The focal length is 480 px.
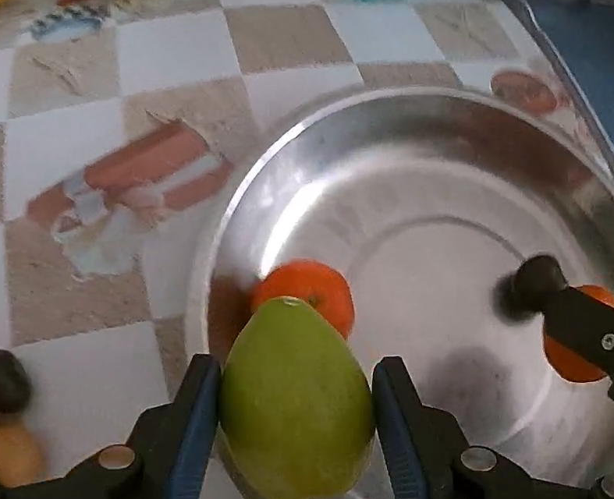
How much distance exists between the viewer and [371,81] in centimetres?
25.6

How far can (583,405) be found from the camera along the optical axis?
19.8 cm

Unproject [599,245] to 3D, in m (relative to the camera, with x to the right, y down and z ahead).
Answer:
(0.157, -0.001, 0.222)

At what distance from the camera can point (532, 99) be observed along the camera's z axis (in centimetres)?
27.5

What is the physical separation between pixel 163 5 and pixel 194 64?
0.060 metres

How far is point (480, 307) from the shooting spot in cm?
21.4

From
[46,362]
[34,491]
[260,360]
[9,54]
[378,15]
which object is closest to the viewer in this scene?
[34,491]

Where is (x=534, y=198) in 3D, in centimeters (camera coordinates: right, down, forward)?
(12.2, -2.7, 23.6)

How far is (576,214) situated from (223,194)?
0.183 meters

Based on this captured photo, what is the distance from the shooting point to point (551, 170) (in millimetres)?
229

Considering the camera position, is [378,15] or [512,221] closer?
[512,221]

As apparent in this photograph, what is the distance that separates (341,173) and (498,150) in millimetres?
88

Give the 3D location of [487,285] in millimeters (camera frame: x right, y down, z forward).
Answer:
(87, 18, 219)

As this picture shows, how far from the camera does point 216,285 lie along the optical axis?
0.171 metres

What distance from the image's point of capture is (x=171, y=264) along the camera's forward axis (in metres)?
0.200

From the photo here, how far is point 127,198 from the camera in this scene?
0.207 metres

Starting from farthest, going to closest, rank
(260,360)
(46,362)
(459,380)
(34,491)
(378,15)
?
(378,15), (459,380), (46,362), (260,360), (34,491)

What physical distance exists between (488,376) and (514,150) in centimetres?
11.7

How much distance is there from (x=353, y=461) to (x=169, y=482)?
0.154 ft

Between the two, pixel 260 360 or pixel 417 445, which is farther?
pixel 260 360

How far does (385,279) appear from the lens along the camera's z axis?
0.212 metres

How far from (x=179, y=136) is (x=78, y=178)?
2.10 inches
